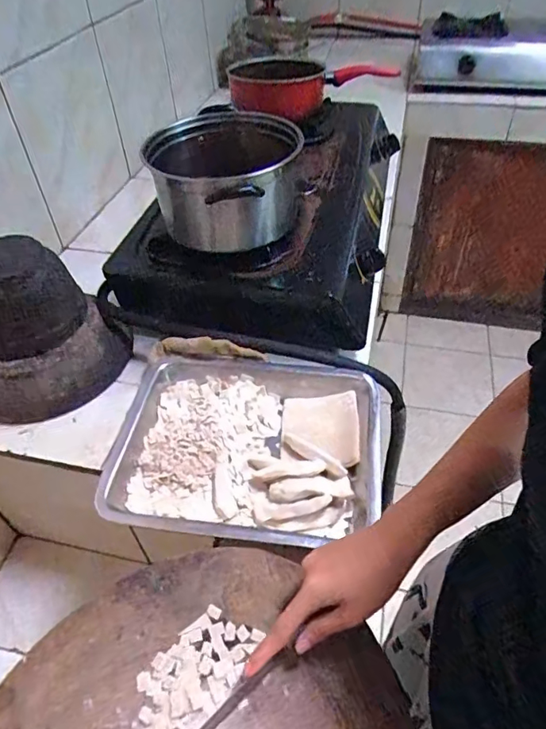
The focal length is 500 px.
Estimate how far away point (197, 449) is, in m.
0.583
